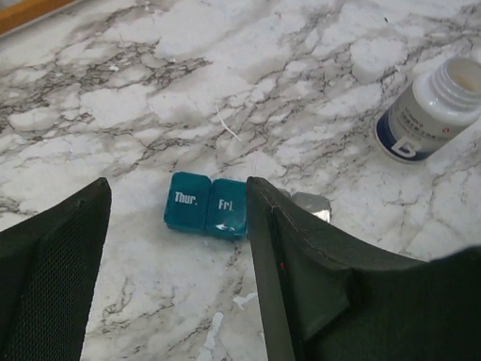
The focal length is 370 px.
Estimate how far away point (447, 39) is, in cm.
39.4
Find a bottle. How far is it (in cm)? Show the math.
Location: (440, 104)
Edges: (413, 81), (455, 136)
Span in pixels = √((455 − 413)² + (136 − 81)²) = 69 px
True span ≈ 4.9 cm
Depth = focal length × true span ÷ span in pixels = 370 × 4.9 ÷ 69 = 26.3 cm
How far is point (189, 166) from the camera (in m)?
0.293
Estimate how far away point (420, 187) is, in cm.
29.9
